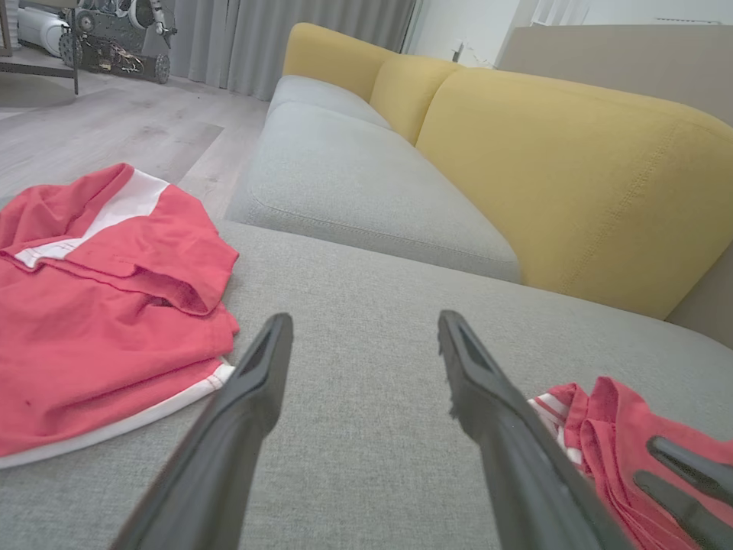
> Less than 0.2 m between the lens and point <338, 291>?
no
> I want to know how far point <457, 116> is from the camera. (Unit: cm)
around 128.5 cm
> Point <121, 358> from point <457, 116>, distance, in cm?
around 131.0 cm
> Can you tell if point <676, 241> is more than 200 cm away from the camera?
no
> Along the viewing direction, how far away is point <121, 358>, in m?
around 0.199 m
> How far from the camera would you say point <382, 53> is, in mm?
around 2612 mm
